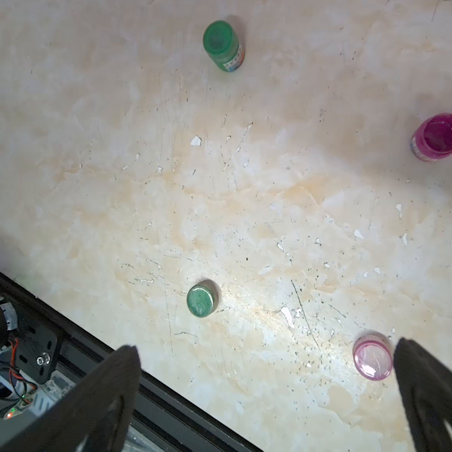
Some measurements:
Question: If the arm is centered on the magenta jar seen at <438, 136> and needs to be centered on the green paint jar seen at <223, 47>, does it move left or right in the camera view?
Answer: left

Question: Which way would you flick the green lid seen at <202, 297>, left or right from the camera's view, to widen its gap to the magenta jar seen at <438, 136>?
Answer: left

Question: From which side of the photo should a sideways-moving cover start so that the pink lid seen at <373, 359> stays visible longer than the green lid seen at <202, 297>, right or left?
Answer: left

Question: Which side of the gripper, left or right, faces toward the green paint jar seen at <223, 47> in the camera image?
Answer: left

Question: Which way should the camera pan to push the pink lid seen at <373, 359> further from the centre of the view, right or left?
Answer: left

